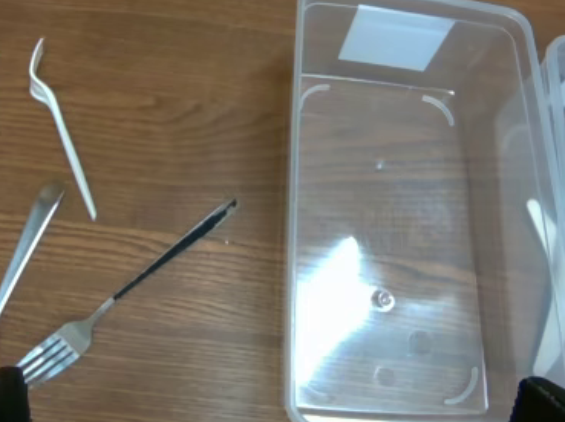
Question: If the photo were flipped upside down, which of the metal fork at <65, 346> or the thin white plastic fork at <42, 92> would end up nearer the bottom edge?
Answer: The thin white plastic fork.

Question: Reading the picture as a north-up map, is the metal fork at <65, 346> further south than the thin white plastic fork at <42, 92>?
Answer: Yes.

